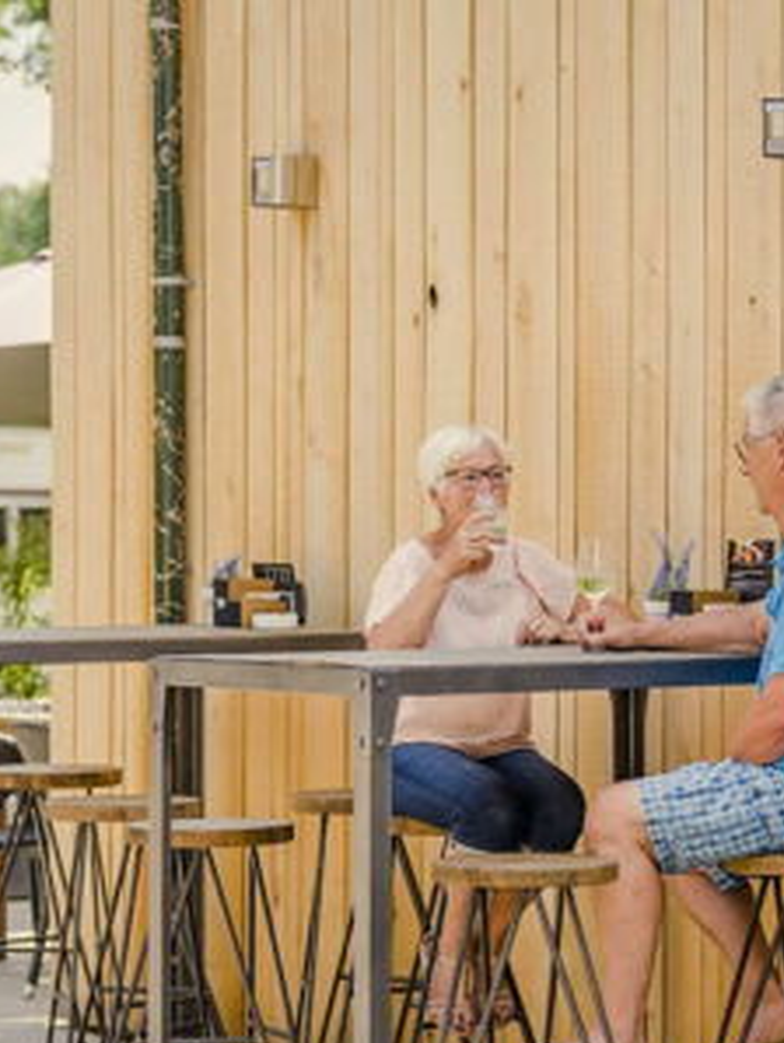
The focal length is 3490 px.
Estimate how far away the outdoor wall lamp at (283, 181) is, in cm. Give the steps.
Endpoints: (248, 180), (318, 180)
True size ≈ 16.2 cm
Size in the image = 318 − 248 = 70 px
Distance = focal length × true size / size in the image = 3490 × 16.2 / 70 = 807.7 cm
